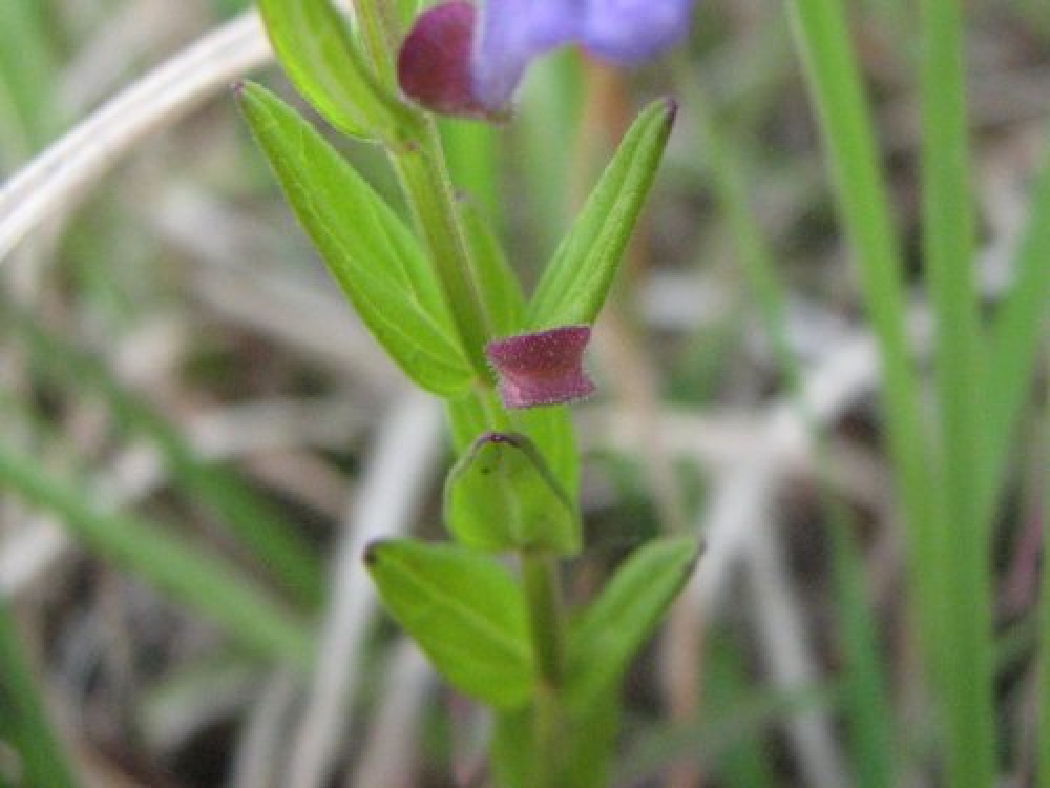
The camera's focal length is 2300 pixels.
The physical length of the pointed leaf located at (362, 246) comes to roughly 2 centimeters.
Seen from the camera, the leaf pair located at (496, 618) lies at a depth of 15 centimeters.
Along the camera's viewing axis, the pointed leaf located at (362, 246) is 13 centimeters out.
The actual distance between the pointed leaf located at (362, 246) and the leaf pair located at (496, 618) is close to 3 centimeters.
